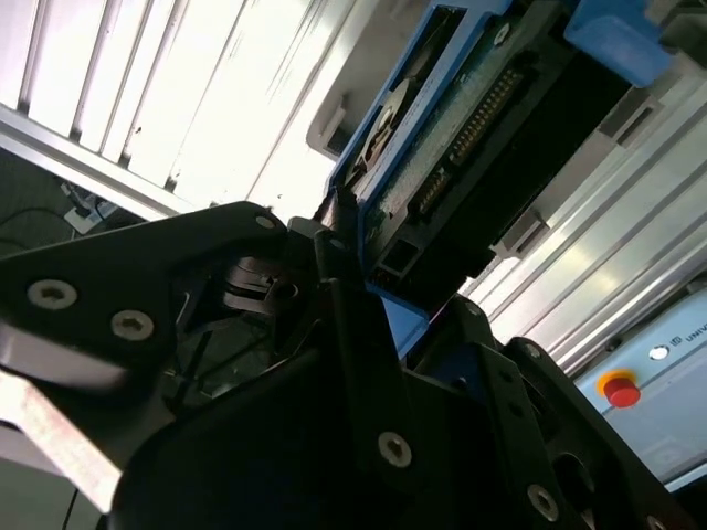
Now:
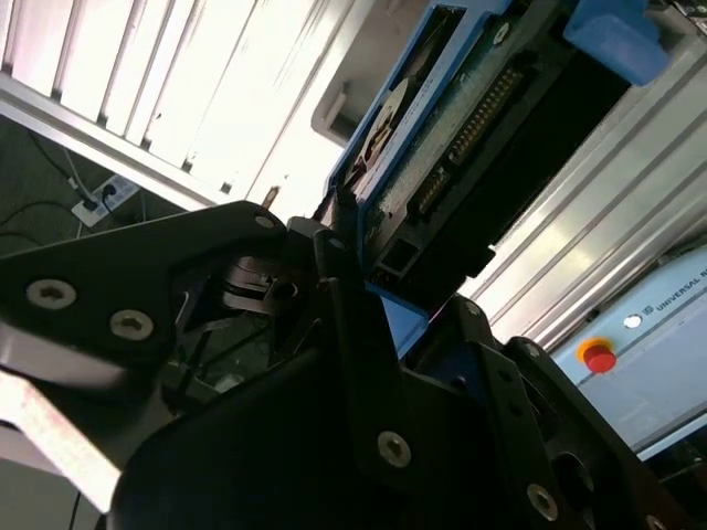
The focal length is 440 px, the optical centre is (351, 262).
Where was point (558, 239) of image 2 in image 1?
[580, 261]
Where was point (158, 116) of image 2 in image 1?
[138, 130]
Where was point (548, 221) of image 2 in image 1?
[569, 242]
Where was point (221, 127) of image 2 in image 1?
[207, 142]
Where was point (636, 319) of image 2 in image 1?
[663, 351]
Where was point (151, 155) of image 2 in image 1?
[131, 173]
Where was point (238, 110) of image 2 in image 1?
[225, 124]
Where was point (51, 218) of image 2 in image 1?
[43, 224]
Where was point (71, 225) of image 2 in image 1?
[64, 232]
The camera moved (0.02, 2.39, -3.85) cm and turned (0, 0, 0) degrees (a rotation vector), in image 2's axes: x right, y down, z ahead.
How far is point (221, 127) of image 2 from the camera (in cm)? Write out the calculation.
Match in image 1: (207, 142)
Lens distortion: small
Without the rotation = (207, 142) rotated by (0, 0, 0) degrees = (207, 142)
Disparity in y = 142 - 127 = 15 px
Pixels from centre = 142 - 262 = -120 px
Depth = (focal length * move down - pixels from centre * move ahead) / disparity = (440 * 2.39 - (-120) * (-3.85)) / 15 = (1051.6 - 462) / 15 = 589.6 / 15 = 39.3 cm
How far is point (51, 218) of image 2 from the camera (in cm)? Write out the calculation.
Match in image 1: (43, 224)
Lens distortion: small
Without the rotation = (43, 224) rotated by (0, 0, 0) degrees = (43, 224)
Disparity in x = 43 - 51 = -8 px, too small to triangulate
Estimated depth: about 137.1 cm
